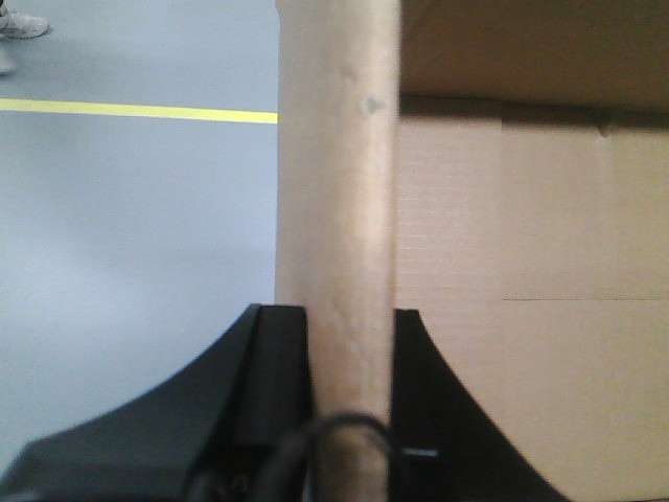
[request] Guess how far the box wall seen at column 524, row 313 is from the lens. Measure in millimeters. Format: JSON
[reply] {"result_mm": 328}
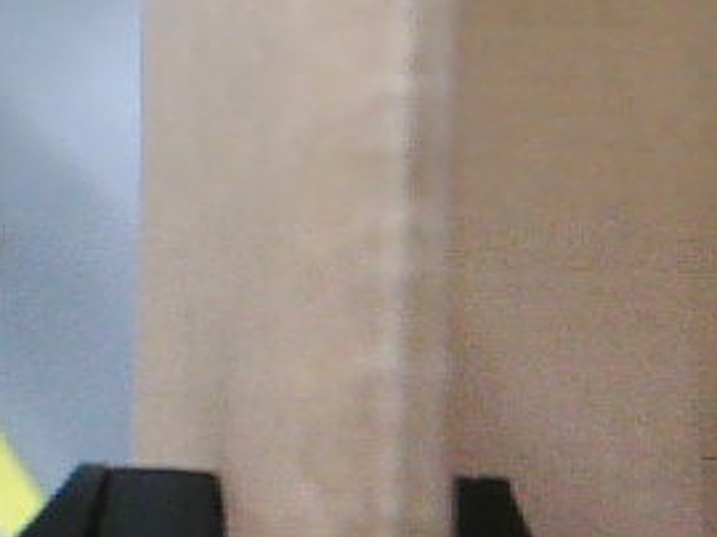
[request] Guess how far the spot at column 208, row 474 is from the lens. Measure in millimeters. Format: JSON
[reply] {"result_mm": 111}
